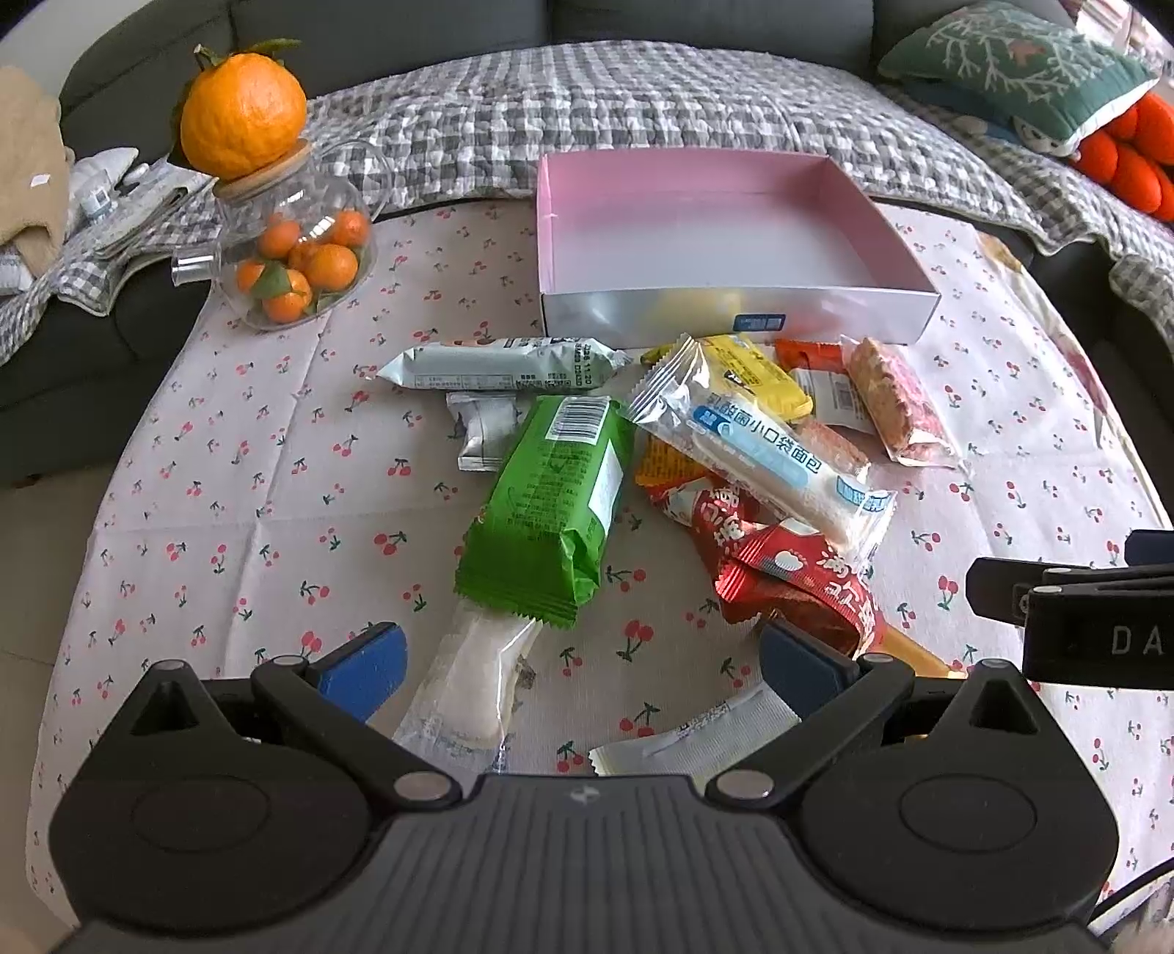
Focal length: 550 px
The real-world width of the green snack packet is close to 4.9 cm.
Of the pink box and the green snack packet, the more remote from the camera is the pink box.
